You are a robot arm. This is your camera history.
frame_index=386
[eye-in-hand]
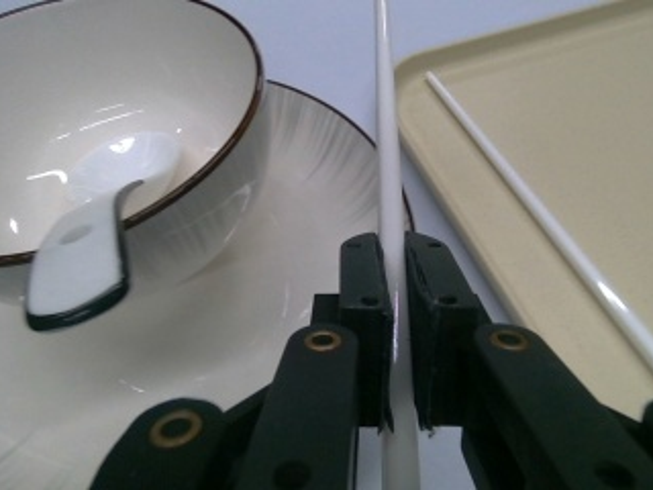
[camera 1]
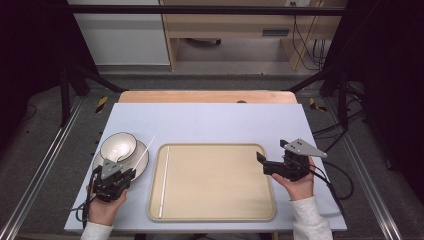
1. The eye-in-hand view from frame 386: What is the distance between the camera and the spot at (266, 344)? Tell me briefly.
15.5 centimeters or so.
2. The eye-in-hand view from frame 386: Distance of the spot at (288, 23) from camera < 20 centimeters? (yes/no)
No.
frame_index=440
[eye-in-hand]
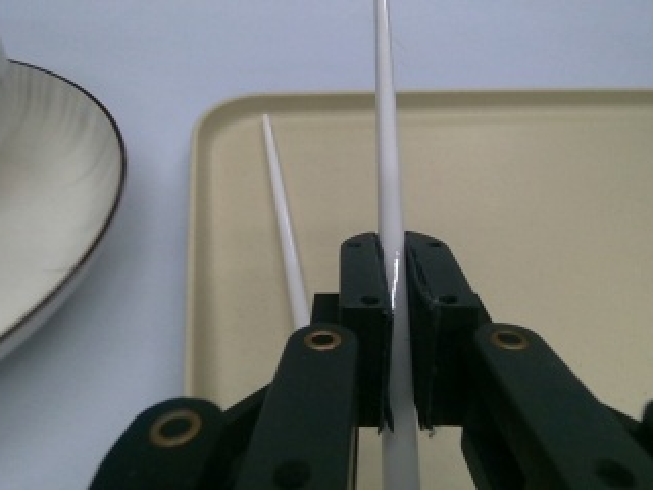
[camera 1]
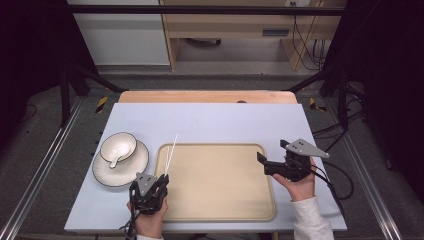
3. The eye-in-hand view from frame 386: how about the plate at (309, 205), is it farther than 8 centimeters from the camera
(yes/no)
Yes.
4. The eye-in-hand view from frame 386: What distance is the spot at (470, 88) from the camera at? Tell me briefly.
Around 22.6 centimeters.
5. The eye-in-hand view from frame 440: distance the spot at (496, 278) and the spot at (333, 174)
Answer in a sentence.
It comes to 8.8 centimeters.
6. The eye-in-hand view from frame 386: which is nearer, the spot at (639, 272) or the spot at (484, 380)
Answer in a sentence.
The spot at (484, 380) is nearer.
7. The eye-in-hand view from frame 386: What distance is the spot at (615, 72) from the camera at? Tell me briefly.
Approximately 22.7 centimeters.
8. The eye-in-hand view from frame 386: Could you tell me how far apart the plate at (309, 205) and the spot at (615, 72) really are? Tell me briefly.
About 18.2 centimeters apart.
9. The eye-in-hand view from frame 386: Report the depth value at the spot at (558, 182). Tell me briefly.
Maybe 18.9 centimeters.
